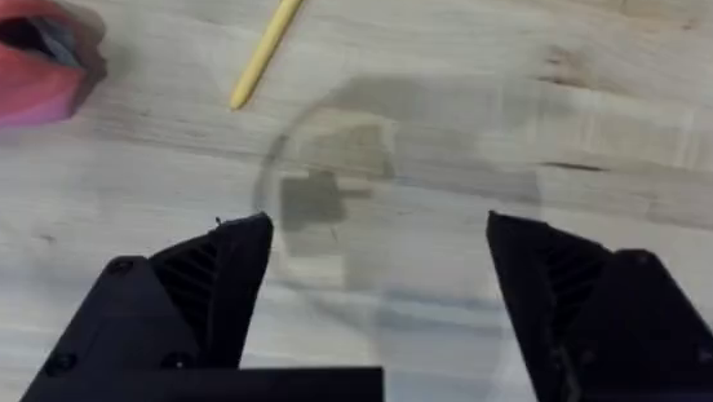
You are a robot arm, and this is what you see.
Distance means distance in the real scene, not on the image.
The spot at 211,14 to the spot at 147,184, how far?
12.6 centimeters
How far does the spot at 249,53 sit from the spot at 686,62?
32.2 centimeters
Could you work out the distance between the spot at 482,14 and the spot at 589,118?
11.2 centimeters
How far is the spot at 147,184 from where the picture was taken?
34.1 centimeters
